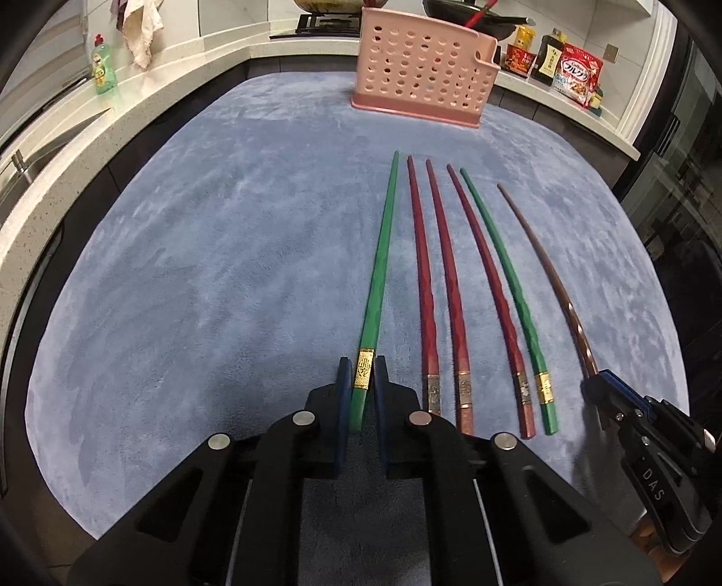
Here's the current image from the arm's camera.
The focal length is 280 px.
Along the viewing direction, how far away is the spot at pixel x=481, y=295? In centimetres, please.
~16.6 centimeters
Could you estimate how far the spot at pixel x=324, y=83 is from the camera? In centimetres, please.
~36.1 centimeters
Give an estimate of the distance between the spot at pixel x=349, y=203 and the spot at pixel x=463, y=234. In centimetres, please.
~8.7 centimeters
